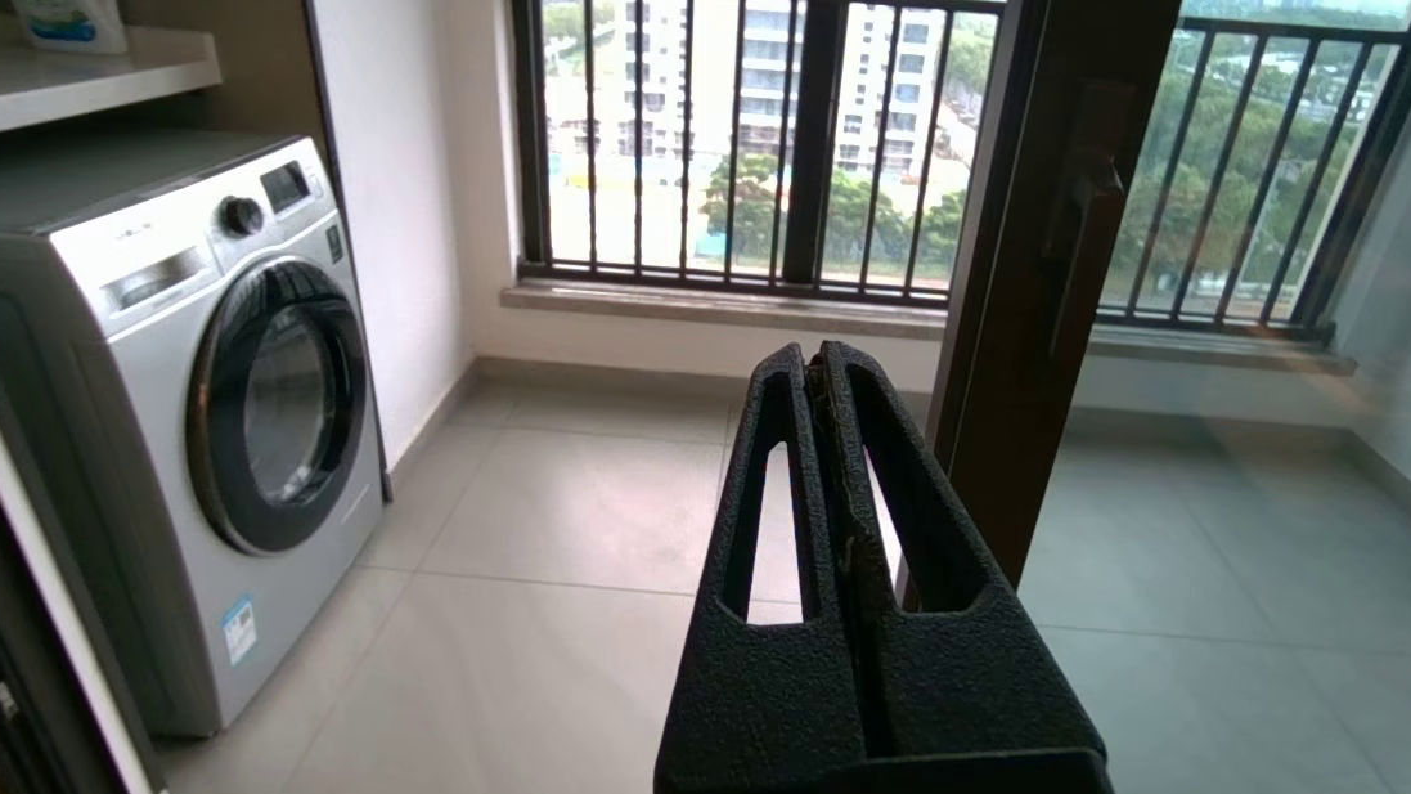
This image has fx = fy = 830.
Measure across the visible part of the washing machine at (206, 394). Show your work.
Real size ≈ 87.7 cm
Endpoints: (91, 133), (307, 623)
Apparent size = √((307 − 91)² + (623 − 133)²) = 535 px
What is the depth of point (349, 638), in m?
1.532
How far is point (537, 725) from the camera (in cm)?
139.6
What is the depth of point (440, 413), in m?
2.127
